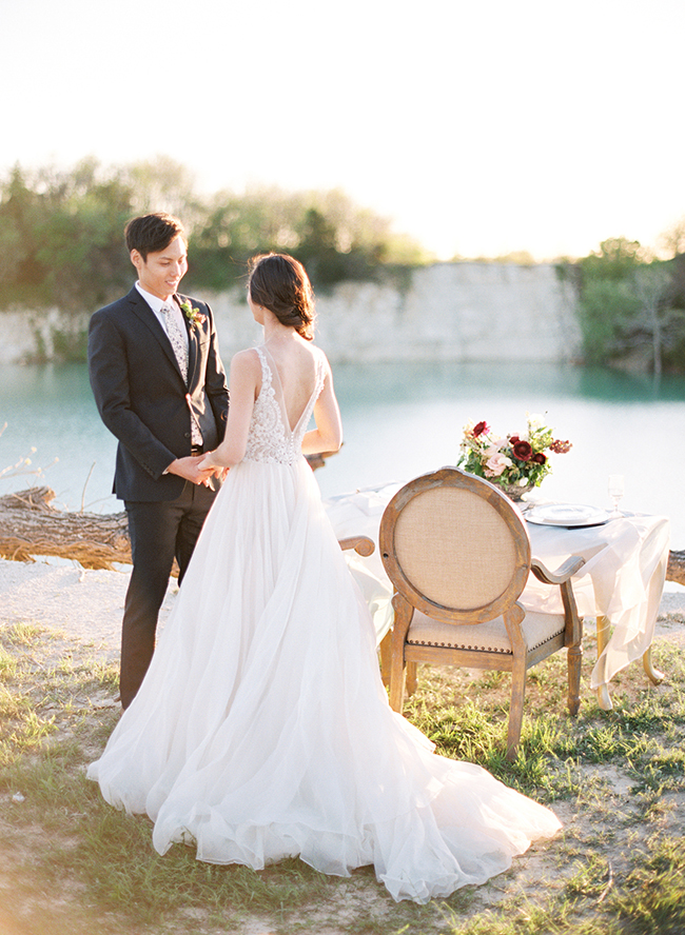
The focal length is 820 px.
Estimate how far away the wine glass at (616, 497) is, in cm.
325.8
